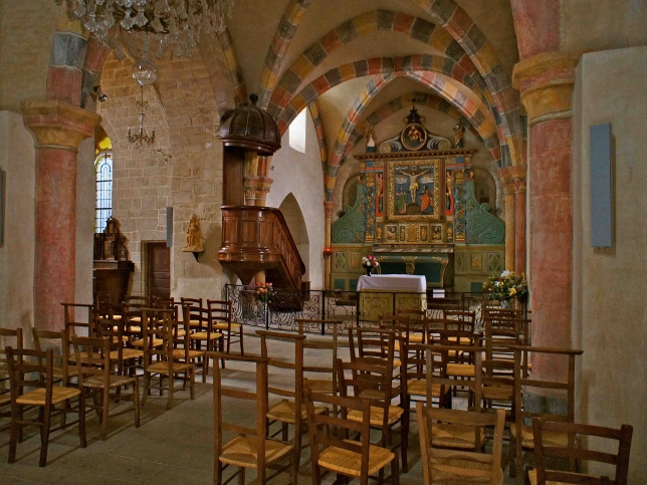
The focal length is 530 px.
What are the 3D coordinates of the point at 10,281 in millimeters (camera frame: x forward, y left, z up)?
(5931, 3480, -436)

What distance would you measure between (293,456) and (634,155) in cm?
291

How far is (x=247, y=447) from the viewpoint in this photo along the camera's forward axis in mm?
3081

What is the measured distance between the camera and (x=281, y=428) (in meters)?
4.33

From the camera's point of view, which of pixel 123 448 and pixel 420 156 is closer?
pixel 123 448

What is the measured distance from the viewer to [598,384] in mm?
3642

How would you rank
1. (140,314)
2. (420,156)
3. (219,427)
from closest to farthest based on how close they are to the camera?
(219,427), (140,314), (420,156)

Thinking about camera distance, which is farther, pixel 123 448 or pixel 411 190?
pixel 411 190

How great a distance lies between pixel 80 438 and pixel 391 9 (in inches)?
372

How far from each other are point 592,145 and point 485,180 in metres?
12.9

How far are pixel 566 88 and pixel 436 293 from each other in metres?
9.30

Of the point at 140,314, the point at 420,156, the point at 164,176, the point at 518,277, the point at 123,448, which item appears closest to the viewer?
the point at 123,448

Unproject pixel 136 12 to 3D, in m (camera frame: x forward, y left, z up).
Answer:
(4.88, 1.71, 2.10)

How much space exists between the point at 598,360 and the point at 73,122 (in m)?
5.86

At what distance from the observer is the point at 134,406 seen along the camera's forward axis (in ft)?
15.7

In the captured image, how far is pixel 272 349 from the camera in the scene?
819 cm

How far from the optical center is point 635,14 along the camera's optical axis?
3999mm

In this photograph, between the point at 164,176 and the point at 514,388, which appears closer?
the point at 514,388

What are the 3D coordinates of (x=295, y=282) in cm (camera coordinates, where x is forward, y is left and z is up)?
(1151, 60, -87)

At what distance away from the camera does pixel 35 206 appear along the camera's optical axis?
20.2 ft

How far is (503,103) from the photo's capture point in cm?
925

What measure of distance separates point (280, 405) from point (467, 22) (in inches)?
281

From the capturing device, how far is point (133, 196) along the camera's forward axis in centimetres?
1313
